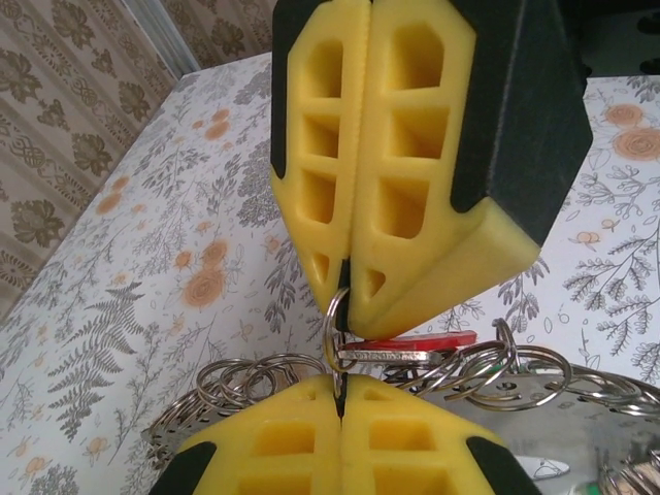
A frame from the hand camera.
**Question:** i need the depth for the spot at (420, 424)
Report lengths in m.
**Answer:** 0.070 metres

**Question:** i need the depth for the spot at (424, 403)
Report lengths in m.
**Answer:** 0.075 metres

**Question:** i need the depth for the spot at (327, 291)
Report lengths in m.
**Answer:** 0.083 metres

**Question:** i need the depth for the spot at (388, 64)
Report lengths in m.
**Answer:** 0.066 metres

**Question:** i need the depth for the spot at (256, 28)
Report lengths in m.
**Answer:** 0.723 metres

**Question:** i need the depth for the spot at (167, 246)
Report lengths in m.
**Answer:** 0.447 metres

